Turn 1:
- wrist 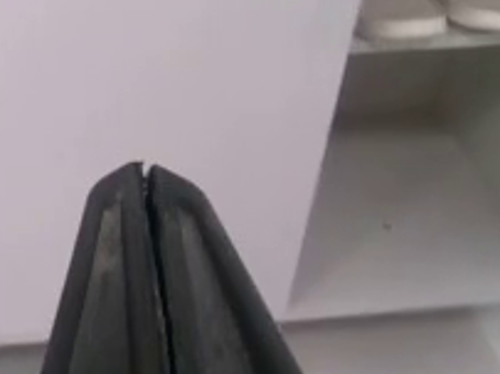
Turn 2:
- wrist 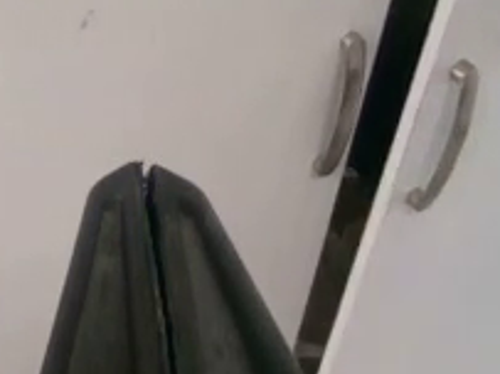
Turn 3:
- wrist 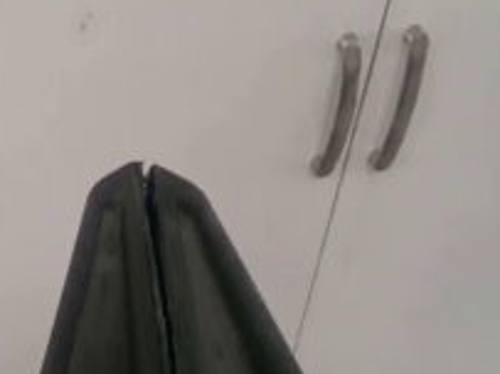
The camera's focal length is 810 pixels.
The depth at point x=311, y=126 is fifty-one centimetres.
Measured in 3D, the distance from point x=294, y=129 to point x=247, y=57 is six centimetres.
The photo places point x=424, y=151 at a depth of fifty-five centimetres.
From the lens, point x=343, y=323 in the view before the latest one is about sixty-one centimetres away.
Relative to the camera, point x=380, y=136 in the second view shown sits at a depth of fifty-four centimetres.
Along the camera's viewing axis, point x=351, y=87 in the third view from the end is ninety-two centimetres out.
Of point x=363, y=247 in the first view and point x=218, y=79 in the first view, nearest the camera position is point x=218, y=79 in the first view.
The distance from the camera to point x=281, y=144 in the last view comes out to fifty-one centimetres.
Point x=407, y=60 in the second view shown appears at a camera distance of fifty-one centimetres.
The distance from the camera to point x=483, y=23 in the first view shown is sixty-six centimetres.
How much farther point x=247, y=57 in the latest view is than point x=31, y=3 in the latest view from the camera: seven centimetres.
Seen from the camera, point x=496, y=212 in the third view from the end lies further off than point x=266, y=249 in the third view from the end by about twenty centimetres.
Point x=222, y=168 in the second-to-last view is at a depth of fifty-one centimetres.
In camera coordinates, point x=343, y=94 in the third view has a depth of forty-nine centimetres.
